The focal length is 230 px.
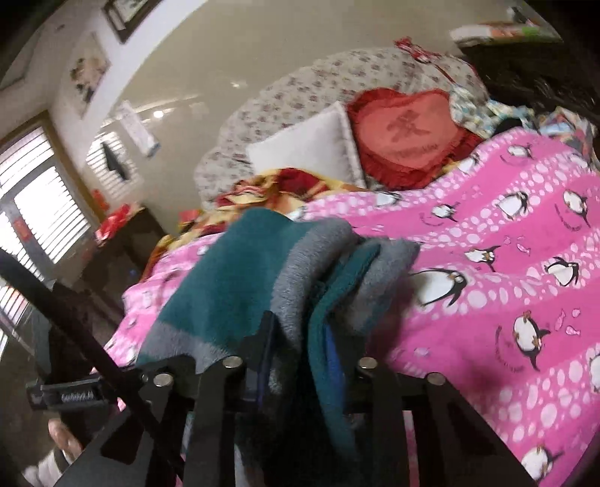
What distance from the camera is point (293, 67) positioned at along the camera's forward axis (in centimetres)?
76.3

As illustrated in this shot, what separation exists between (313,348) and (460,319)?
0.135 meters

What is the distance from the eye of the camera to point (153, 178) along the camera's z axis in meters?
1.481

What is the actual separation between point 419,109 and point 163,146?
1.523m

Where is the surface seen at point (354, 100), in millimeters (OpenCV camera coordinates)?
(201, -535, 627)

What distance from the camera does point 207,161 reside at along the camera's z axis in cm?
97.3

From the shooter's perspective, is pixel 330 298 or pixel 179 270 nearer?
pixel 330 298

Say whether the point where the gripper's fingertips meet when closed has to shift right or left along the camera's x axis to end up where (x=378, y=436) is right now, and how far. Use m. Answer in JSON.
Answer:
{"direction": "right", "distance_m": 0.021}

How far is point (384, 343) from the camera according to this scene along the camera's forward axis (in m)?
0.185

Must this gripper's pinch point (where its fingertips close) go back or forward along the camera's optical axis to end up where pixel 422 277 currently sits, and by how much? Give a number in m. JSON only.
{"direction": "forward", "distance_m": 0.053}

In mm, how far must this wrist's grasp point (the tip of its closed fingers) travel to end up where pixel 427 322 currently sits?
115

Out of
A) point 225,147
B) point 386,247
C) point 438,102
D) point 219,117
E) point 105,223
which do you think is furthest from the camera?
point 105,223

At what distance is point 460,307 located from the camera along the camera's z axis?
14.9cm

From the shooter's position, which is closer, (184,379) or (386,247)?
(184,379)

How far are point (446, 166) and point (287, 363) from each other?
55.5cm

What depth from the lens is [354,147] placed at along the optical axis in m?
0.659

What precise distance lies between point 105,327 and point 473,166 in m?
2.911

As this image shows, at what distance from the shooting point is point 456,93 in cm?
41.4

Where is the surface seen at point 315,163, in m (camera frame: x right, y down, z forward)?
(0.064, -0.300, 0.684)

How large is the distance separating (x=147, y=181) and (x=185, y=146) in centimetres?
58.1

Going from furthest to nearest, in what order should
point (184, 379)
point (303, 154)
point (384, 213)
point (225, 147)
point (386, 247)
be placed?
point (225, 147) → point (303, 154) → point (384, 213) → point (386, 247) → point (184, 379)

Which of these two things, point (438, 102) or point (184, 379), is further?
point (438, 102)

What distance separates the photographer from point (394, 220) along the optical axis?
36.3 cm

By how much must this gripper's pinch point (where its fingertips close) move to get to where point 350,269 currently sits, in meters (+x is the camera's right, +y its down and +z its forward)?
(0.031, -0.030, 0.001)

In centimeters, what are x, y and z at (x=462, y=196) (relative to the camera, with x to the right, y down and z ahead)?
(28.0, -10.4, 30.2)

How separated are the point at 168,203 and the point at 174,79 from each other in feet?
3.230

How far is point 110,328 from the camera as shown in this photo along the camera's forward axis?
5.827 ft
